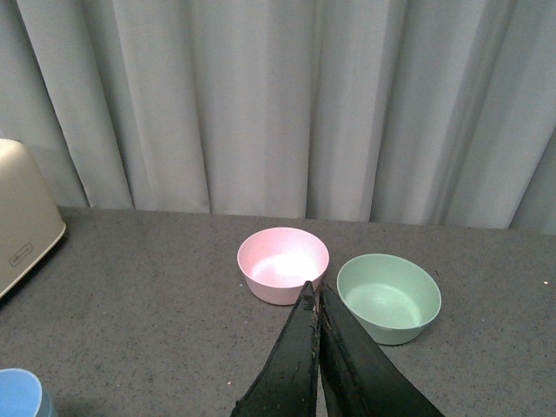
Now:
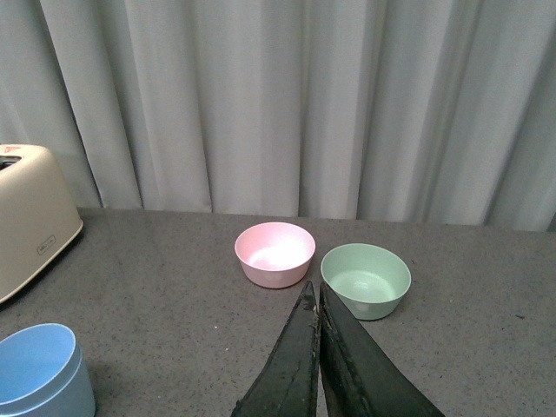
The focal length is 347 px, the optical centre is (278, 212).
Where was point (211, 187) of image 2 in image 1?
[209, 185]
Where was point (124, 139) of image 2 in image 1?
[111, 132]
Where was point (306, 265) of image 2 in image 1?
[319, 279]
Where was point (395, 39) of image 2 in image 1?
[422, 18]
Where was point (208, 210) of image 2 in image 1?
[206, 211]
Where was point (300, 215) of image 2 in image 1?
[307, 217]
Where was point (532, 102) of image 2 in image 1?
out of view
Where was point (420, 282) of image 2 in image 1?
[447, 297]
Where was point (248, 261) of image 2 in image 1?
[252, 273]
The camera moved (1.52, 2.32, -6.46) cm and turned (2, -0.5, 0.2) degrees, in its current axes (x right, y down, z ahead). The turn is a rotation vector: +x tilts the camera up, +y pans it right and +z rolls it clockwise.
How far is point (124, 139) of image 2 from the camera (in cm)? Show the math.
Match in image 1: (111, 132)
Lens distortion: small
With the camera's turn undone = (111, 132) rotated by (-2, 0.5, -0.2) degrees = (116, 146)
Parallax in x = 116 - 124 = -8 px, too small to triangulate
Depth ≈ 61.9 cm
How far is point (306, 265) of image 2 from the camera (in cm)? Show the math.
Match in image 1: (319, 279)
Lens distortion: small
With the camera's turn undone = (319, 279) rotated by (-2, 0.5, -0.2) degrees = (323, 292)
Parallax in y = 292 - 265 = 27 px
Pixels from centre = 292 - 212 = 80 px
Depth = (focal length * move down - pixels from centre * move ahead) / parallax = (347 * 2.32 - 80 * (-6.46)) / 27 = (805.04 - (-516.8)) / 27 = 1321.84 / 27 = 49.0 cm
